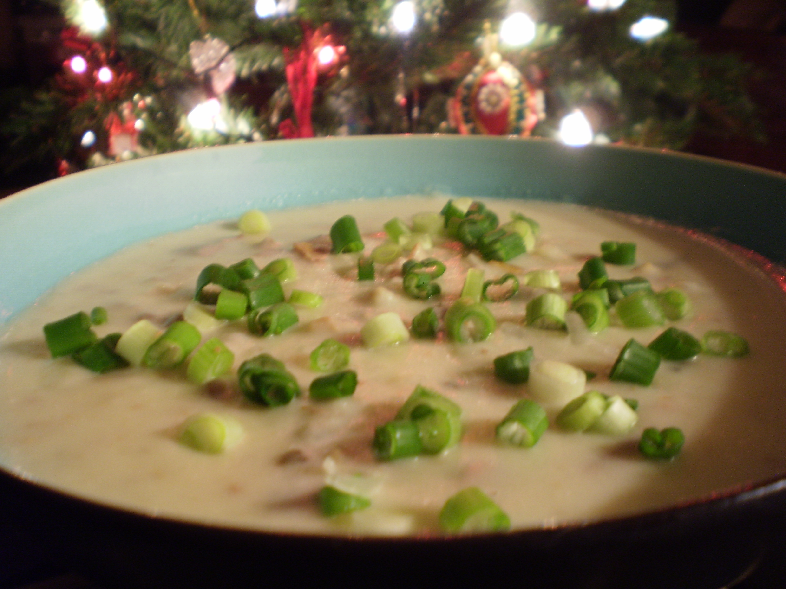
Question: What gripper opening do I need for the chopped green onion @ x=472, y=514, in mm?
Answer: 7 mm.

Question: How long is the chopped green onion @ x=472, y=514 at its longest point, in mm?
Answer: 11 mm.

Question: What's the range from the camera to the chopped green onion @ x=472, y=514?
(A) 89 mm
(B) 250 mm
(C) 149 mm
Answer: (C)

